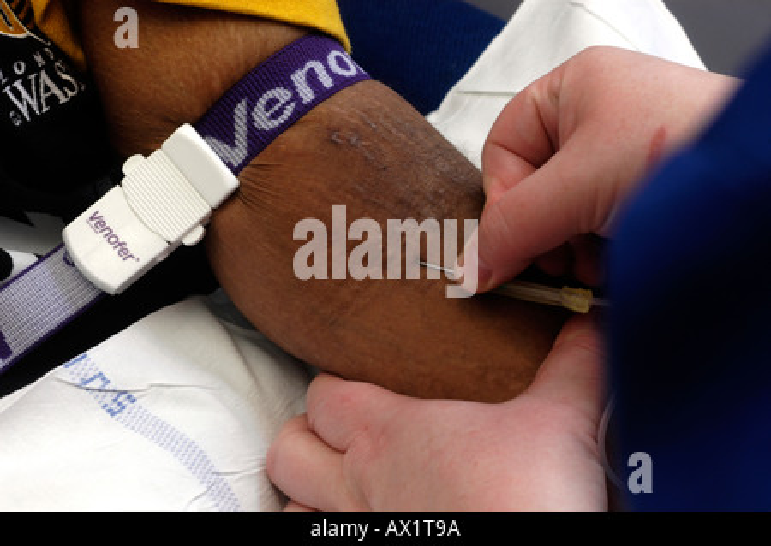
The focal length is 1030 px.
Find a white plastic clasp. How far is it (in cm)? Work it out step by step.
Pixel: (149, 211)
Endpoints: (83, 273), (215, 154)
Span in the image = sqrt((215 - 83)^2 + (273 - 154)^2) = 178 px
Real span ≈ 5.7 cm
Distance = focal length * real span / span in the image = 1030 * 5.7 / 178 = 33.0 cm
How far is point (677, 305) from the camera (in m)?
0.234
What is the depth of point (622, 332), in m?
0.238
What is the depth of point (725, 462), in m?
0.248
